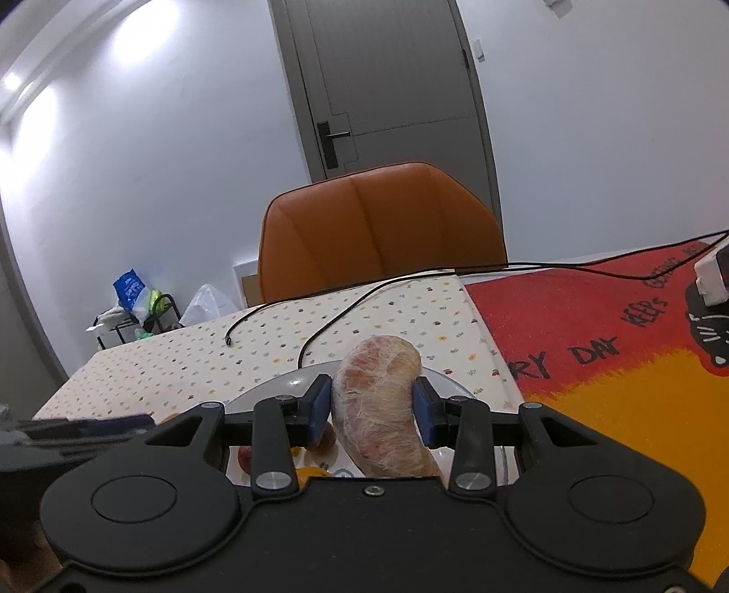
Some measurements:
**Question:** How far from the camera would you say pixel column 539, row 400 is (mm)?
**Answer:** Approximately 227 mm.

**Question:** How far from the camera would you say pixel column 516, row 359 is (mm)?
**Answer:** Approximately 278 mm.

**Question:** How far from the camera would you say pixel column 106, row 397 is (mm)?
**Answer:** Approximately 351 mm.

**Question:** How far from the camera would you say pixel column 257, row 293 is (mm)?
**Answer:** Approximately 1692 mm.

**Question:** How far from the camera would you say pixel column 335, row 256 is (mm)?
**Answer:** Approximately 613 mm.

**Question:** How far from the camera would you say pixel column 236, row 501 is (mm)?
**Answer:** Approximately 48 mm.

